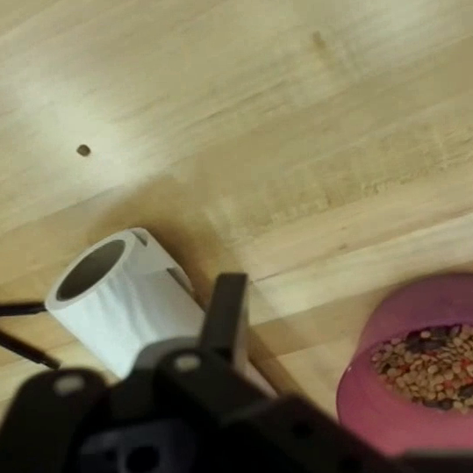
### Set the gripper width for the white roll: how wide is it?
Approx. 55 millimetres.

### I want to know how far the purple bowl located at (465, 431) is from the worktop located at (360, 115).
Approx. 183 millimetres.

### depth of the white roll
Approx. 283 millimetres.

